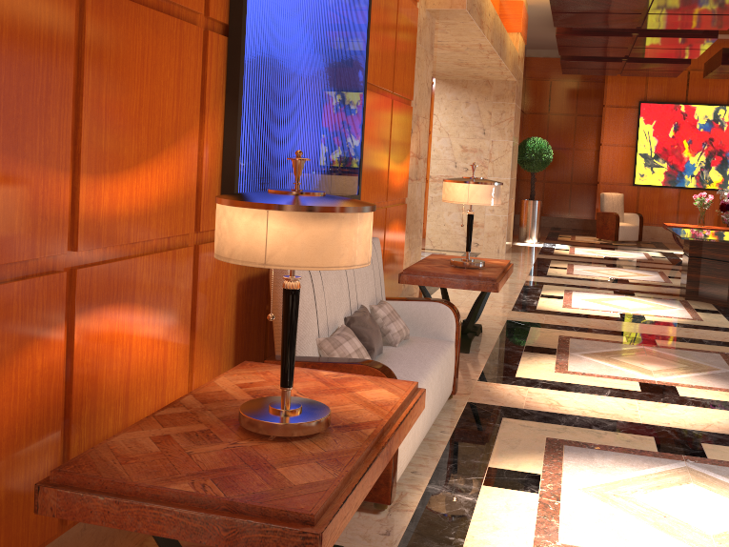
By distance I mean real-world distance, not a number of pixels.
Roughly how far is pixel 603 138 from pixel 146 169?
1591cm

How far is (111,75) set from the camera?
2.47 metres

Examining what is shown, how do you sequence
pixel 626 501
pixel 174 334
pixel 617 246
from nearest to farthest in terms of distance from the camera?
pixel 174 334, pixel 626 501, pixel 617 246

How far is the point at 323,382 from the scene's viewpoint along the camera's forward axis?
3.01 meters

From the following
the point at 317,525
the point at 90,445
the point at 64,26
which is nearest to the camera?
the point at 317,525

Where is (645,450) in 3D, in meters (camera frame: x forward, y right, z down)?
(4.37, 1.43, 0.89)

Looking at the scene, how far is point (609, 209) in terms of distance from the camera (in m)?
16.9

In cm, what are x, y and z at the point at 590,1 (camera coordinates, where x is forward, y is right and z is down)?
(922, 252, -303)

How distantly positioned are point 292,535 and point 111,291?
1061mm

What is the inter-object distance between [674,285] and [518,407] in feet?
21.5

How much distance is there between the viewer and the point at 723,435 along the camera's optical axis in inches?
184

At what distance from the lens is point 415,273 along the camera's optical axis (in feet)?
20.1

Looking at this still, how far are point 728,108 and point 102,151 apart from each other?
653 inches

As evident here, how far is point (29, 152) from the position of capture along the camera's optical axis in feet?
7.03

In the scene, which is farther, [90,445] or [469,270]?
[469,270]

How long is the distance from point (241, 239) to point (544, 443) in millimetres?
2650

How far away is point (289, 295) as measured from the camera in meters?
2.43

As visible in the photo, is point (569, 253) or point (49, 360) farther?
point (569, 253)

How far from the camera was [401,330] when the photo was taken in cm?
459

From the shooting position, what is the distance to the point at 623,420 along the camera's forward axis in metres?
4.85

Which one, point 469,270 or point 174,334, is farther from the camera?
point 469,270

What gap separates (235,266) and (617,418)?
2.53m

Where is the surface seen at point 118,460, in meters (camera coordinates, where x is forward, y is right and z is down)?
(2.18, -0.62, 0.47)
